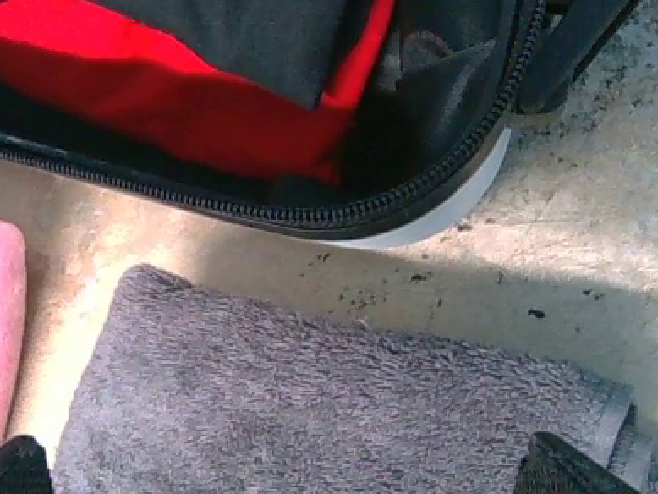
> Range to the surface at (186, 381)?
Somewhere near 8.5 inches.
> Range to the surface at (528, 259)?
Somewhere near 9.7 inches.
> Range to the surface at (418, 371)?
Somewhere near 7.8 inches.
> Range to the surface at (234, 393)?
Somewhere near 8.3 inches.
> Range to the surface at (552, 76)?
Somewhere near 7.1 inches.
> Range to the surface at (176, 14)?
Somewhere near 8.9 inches.
